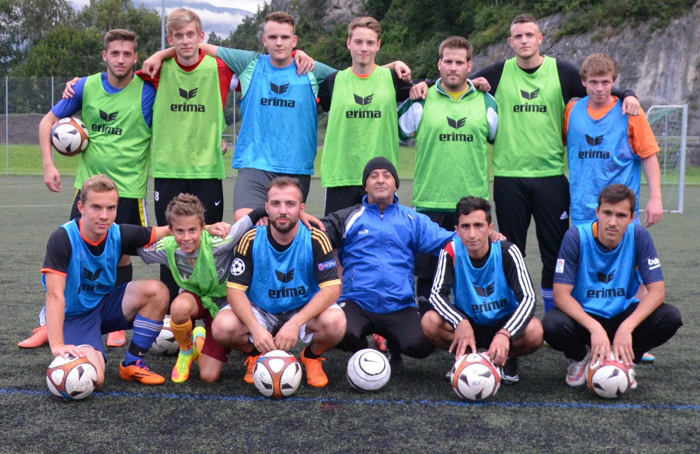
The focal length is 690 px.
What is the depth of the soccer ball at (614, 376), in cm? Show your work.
Endpoints: (587, 381), (635, 381)
Physical size ≈ 24.2 cm
Apparent size = 635 - 587 = 48 px
Distance from the camera = focal length · physical size / apparent size = 690 · 24.2 / 48 = 347.9 cm
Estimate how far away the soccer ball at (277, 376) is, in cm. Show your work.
Endpoints: (253, 373), (301, 373)
Physical size ≈ 24.4 cm
Apparent size = 301 - 253 = 48 px
Distance from the camera = focal length · physical size / apparent size = 690 · 24.4 / 48 = 350.8 cm
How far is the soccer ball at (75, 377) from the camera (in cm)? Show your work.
Endpoints: (46, 376), (97, 376)
Physical size ≈ 24.6 cm
Apparent size = 97 - 46 = 51 px
Distance from the camera = focal length · physical size / apparent size = 690 · 24.6 / 51 = 332.8 cm
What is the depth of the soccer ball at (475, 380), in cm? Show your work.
Endpoints: (450, 377), (500, 377)
Physical size ≈ 24.8 cm
Apparent size = 500 - 450 = 50 px
Distance from the camera = focal length · physical size / apparent size = 690 · 24.8 / 50 = 342.2 cm
